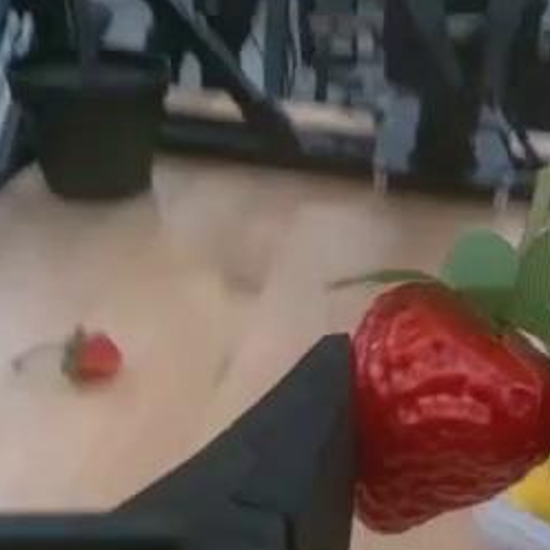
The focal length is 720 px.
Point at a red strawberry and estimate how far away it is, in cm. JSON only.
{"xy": [460, 398], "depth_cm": 9.0}
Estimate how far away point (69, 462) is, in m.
0.333
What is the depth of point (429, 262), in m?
0.534
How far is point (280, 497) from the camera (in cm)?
6.0
